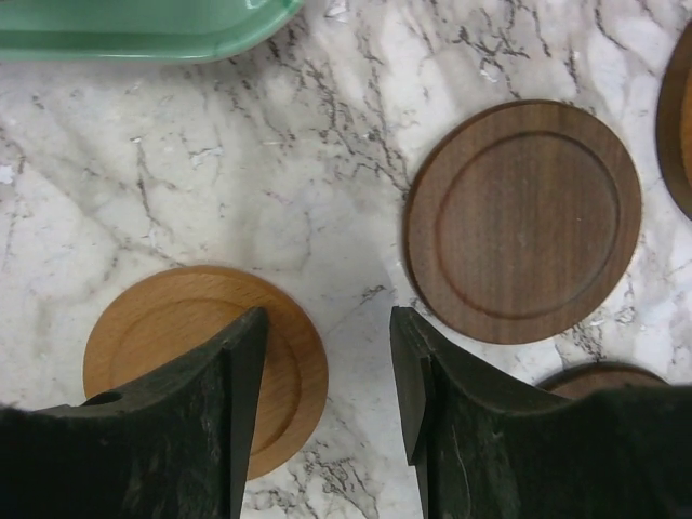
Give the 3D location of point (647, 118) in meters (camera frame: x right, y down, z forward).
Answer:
(0.109, -0.052, 0.153)

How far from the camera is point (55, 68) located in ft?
0.438

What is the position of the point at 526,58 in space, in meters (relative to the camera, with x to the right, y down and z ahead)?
(0.061, -0.069, 0.144)

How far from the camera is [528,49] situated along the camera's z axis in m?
0.144

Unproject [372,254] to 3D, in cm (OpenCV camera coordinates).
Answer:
(0.9, -0.3, 15.8)

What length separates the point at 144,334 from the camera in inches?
6.03

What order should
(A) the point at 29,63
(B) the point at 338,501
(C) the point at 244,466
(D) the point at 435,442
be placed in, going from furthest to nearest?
1. (B) the point at 338,501
2. (A) the point at 29,63
3. (C) the point at 244,466
4. (D) the point at 435,442

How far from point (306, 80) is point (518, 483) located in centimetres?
12.9

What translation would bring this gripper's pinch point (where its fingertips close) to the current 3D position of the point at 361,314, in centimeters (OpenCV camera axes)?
(1.2, 0.2, 1.4)

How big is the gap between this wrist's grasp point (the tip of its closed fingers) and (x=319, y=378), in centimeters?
3.2

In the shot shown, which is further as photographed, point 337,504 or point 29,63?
point 337,504

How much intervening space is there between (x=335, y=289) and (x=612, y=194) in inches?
4.19

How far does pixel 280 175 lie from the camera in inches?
5.82

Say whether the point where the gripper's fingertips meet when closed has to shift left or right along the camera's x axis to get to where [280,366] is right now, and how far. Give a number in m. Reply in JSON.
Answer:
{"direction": "left", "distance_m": 0.019}

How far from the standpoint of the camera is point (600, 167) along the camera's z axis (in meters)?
0.150

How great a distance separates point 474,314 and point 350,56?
0.101m

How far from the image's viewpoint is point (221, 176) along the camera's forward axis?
146 mm

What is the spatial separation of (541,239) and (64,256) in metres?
0.171

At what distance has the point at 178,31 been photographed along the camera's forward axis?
130mm

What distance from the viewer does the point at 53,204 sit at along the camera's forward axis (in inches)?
5.66

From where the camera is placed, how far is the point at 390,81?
14.3 cm

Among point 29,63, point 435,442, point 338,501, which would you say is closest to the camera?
point 435,442

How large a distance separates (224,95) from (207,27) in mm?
20

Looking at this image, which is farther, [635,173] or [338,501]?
[338,501]

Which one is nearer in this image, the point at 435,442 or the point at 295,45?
the point at 435,442

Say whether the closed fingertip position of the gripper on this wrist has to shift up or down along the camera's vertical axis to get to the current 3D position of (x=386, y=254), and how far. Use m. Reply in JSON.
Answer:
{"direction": "up", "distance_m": 0.021}

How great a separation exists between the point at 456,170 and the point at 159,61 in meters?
0.097
